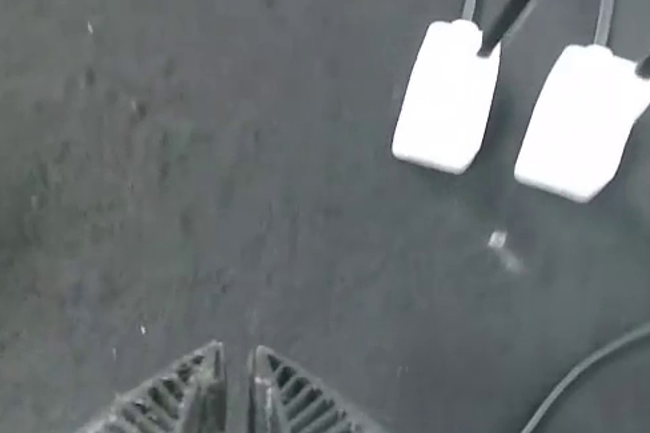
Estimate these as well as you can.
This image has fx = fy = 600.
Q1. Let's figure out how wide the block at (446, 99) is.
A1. 3.2 centimeters.

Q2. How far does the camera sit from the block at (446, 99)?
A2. 22.7 centimeters.

